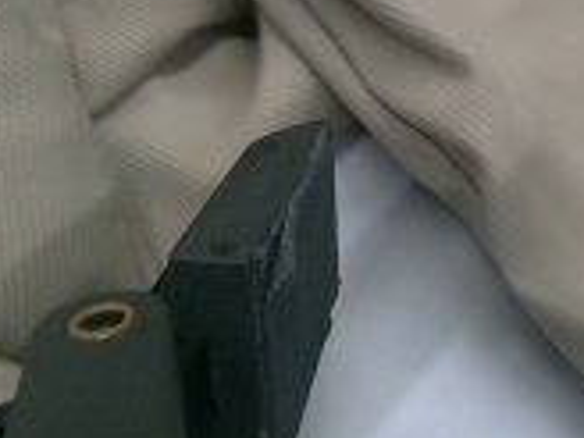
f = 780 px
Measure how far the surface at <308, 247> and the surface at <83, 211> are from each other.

Looks like 3.9 centimetres.

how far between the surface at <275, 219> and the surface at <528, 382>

My estimate is 7.2 centimetres.

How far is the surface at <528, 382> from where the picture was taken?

13.0 centimetres.

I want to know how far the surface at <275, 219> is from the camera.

7.8 centimetres, roughly.

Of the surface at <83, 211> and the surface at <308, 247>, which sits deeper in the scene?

The surface at <83, 211> lies farther out.

